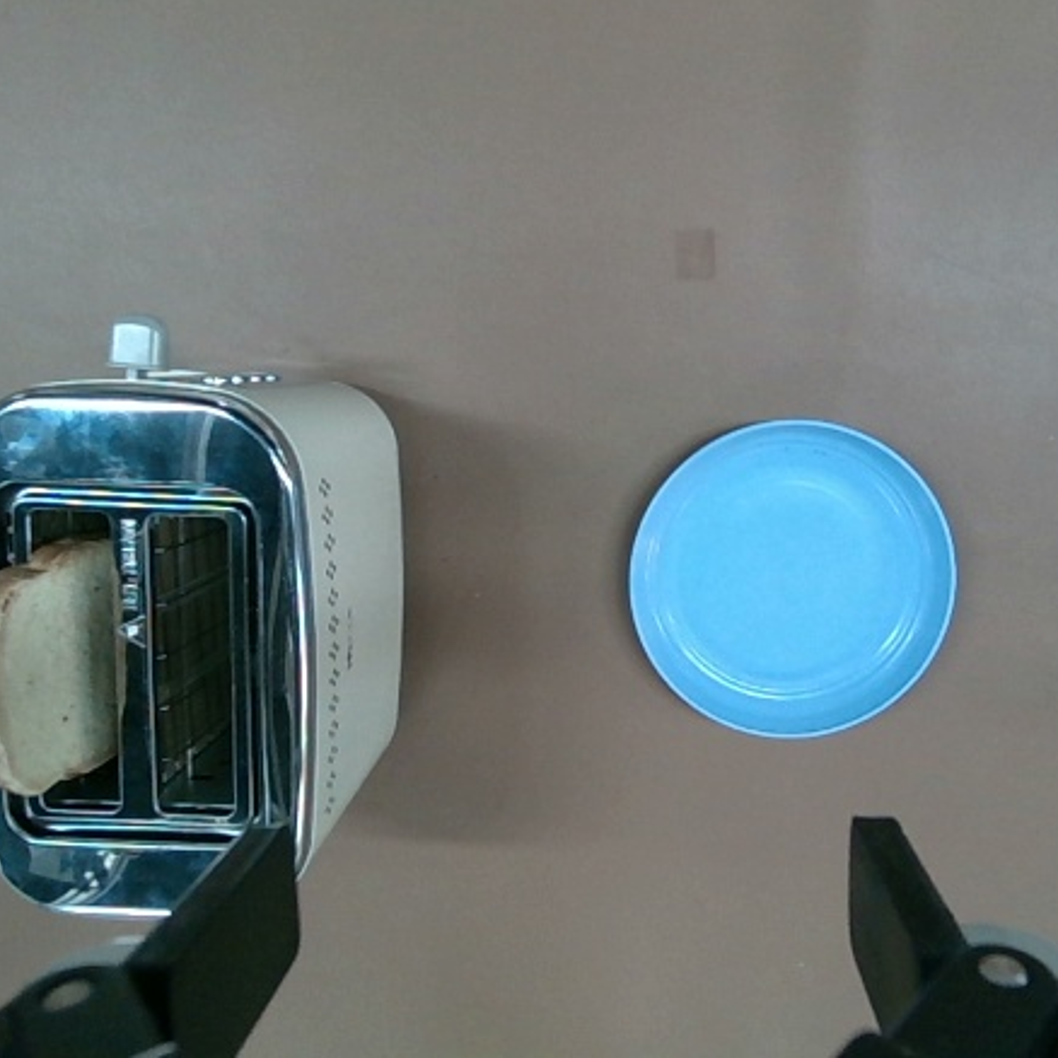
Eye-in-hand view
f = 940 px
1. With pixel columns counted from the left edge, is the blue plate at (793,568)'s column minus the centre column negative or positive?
positive
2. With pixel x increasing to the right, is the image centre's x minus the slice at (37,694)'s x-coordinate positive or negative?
positive
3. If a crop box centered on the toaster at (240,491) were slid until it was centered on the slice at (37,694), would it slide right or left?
left
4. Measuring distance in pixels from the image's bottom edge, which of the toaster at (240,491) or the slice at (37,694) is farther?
the toaster
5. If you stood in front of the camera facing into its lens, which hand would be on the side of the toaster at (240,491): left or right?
right
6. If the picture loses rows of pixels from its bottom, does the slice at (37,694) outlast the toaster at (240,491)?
no
